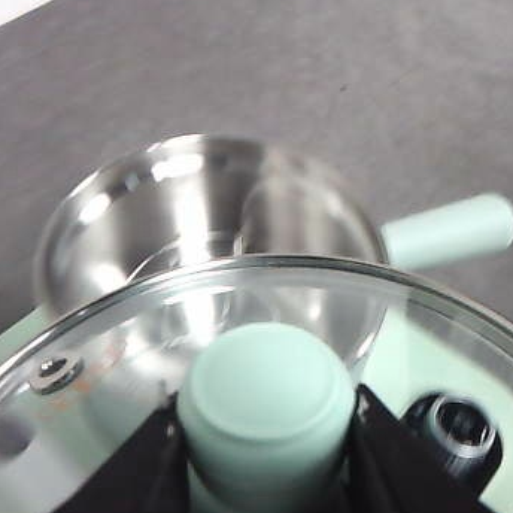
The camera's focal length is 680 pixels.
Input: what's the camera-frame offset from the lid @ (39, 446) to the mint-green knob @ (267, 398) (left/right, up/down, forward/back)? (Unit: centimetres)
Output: 6 to the right; 3 up; 6 back
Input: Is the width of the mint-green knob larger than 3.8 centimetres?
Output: Nope.
